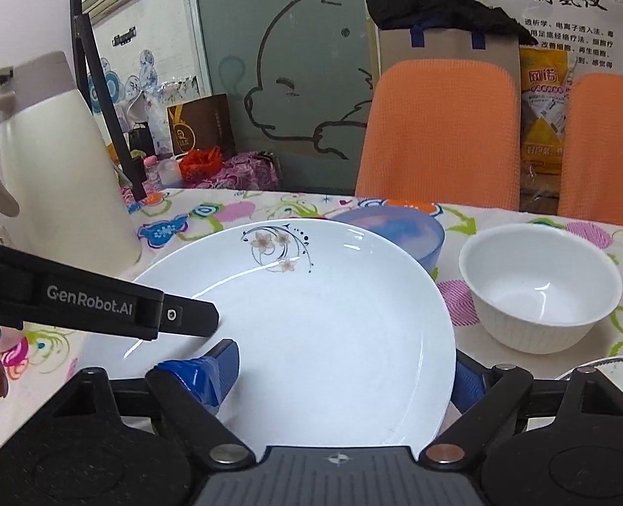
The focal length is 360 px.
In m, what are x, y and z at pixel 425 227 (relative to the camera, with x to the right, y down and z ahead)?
(0.091, -0.020, 0.286)

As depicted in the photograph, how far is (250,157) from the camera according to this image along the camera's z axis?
1537 millimetres

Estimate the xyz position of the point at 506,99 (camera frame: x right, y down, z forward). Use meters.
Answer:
(0.395, -0.319, 0.637)

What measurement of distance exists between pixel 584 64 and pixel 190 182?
1487 millimetres

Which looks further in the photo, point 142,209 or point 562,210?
point 562,210

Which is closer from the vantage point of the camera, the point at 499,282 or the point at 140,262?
the point at 499,282

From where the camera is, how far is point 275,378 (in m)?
0.15

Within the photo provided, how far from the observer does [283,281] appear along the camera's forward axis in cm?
19.1

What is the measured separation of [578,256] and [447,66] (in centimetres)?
63.8

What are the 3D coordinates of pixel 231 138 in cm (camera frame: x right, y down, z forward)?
(-37.2, -52.3, 161.4)

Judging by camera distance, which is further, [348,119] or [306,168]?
[306,168]

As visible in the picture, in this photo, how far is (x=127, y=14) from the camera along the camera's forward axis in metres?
1.59

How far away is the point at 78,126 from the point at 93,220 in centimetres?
9.7

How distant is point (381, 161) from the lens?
0.82 m

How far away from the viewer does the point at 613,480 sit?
3.5cm

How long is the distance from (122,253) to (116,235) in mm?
22

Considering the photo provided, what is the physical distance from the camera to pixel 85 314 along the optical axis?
0.10 metres

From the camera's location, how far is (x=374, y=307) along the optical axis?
0.16 meters

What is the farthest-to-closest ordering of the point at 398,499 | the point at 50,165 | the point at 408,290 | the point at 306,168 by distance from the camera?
1. the point at 306,168
2. the point at 50,165
3. the point at 408,290
4. the point at 398,499

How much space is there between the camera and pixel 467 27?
82.3 centimetres

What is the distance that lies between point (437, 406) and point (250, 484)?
0.07m

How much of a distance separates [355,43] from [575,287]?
1271mm

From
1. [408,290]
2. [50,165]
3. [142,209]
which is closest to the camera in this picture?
[408,290]
